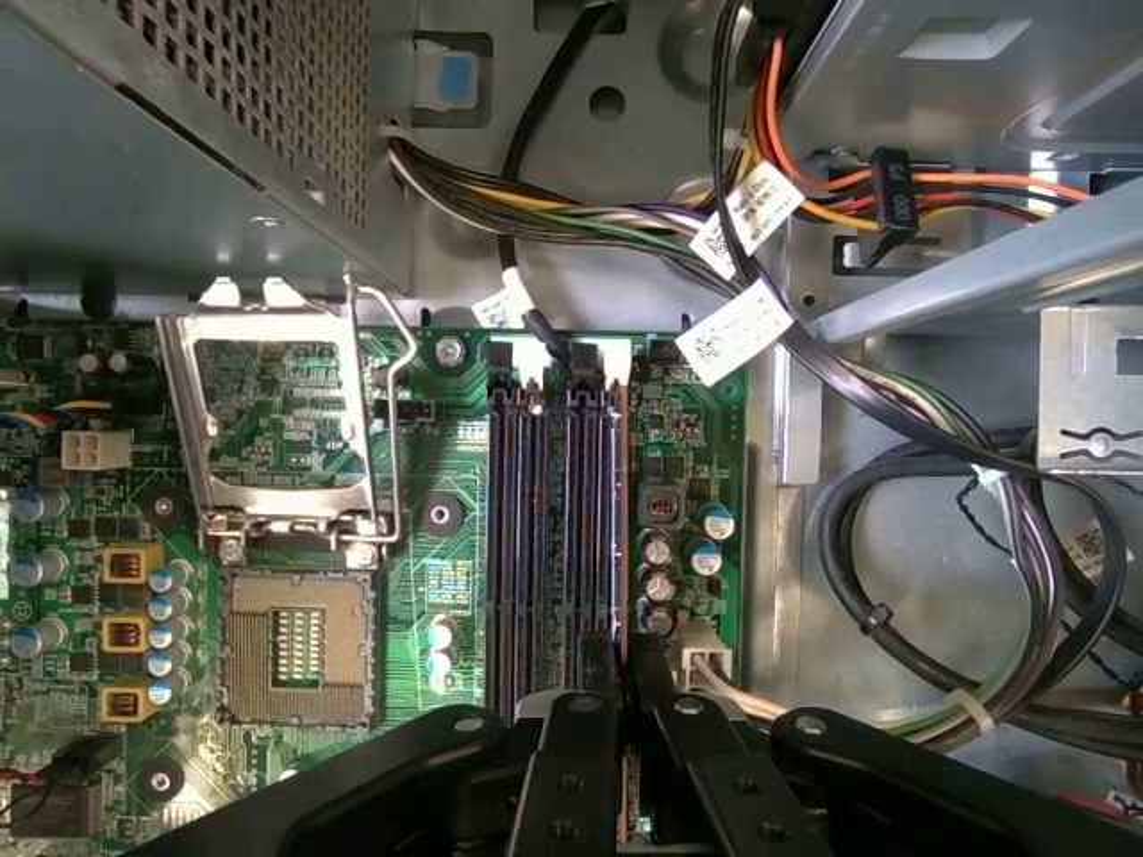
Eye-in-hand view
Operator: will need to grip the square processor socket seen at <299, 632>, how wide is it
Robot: 40 millimetres
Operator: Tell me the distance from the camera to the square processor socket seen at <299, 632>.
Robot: 188 millimetres
